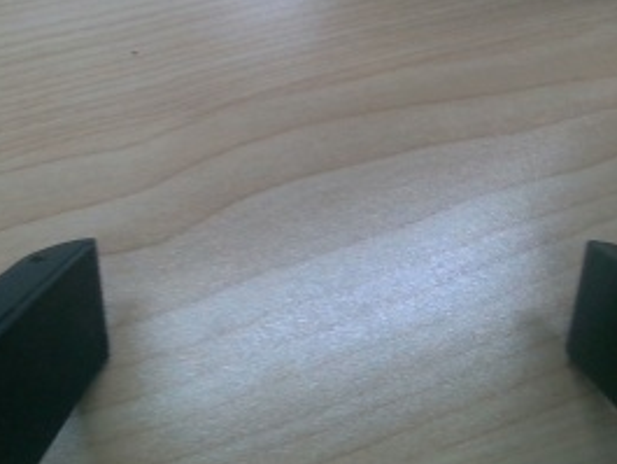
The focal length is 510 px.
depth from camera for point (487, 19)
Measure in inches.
~5.6 inches

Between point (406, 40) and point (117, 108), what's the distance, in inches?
~3.1 inches

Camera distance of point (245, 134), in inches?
~4.8 inches

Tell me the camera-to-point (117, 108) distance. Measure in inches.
~4.9 inches

